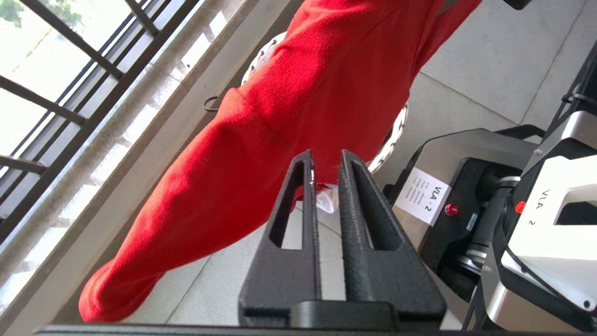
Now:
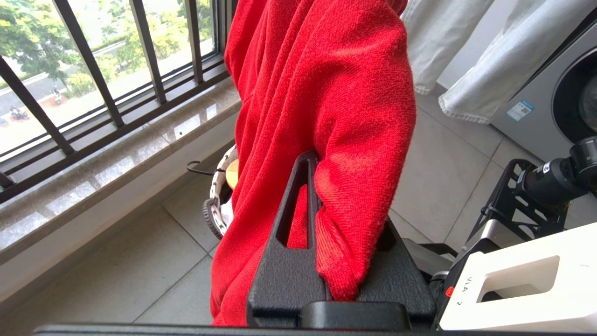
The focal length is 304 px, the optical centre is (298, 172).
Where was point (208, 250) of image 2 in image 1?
hidden
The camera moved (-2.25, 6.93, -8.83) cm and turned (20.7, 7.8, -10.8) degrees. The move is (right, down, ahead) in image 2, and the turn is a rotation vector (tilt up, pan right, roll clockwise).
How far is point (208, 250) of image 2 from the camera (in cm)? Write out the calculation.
In image 1: hidden, so can't triangulate
Depth by eye ≈ 98.1 cm
